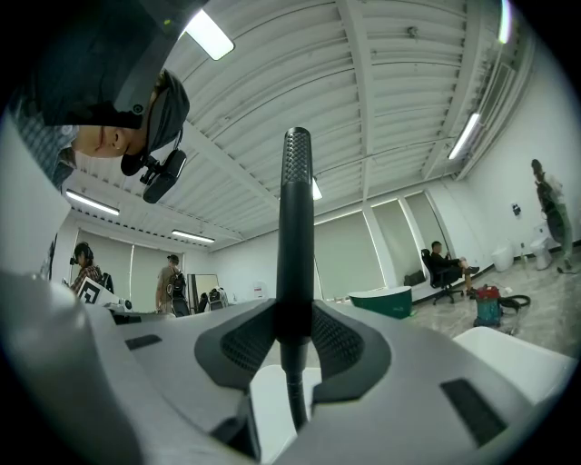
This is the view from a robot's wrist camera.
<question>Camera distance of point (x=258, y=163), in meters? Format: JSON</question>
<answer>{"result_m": 2.10}</answer>
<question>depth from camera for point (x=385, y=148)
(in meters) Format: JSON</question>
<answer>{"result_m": 2.05}</answer>
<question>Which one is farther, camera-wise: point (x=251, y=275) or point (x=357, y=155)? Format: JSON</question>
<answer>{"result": "point (x=251, y=275)"}</answer>
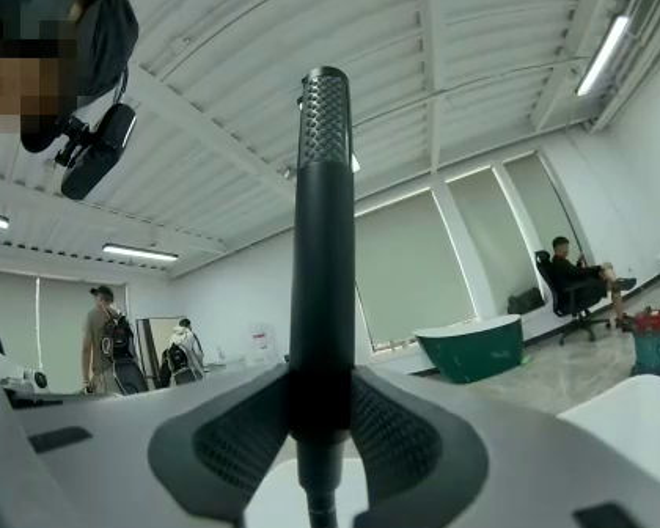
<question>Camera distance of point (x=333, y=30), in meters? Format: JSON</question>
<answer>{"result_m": 1.32}</answer>
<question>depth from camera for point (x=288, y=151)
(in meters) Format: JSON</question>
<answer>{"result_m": 2.56}</answer>
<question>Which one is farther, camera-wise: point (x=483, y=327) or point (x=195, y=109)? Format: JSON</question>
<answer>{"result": "point (x=483, y=327)"}</answer>
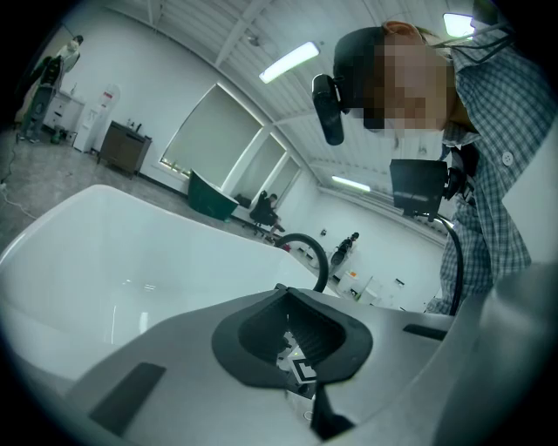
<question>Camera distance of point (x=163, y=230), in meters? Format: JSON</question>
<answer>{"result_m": 0.55}</answer>
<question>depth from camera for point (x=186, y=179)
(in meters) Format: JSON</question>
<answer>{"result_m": 2.61}</answer>
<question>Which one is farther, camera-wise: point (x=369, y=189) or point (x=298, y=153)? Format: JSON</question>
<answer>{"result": "point (x=298, y=153)"}</answer>
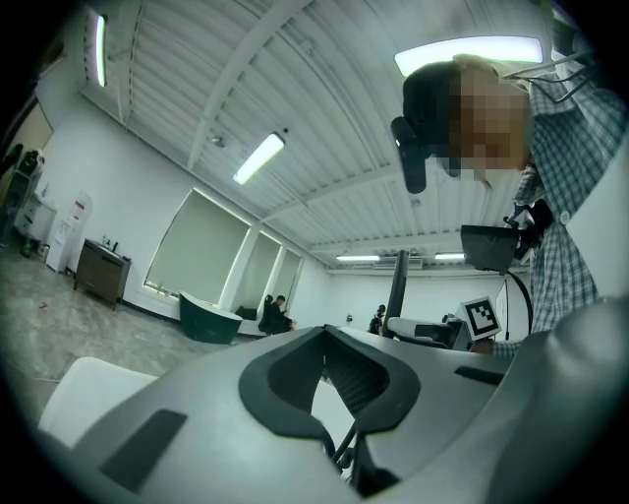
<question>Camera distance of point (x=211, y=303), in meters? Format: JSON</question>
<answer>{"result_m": 2.83}</answer>
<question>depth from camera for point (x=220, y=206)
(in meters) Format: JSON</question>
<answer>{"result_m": 3.07}</answer>
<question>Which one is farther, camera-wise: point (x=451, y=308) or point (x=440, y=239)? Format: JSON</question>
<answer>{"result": "point (x=451, y=308)"}</answer>
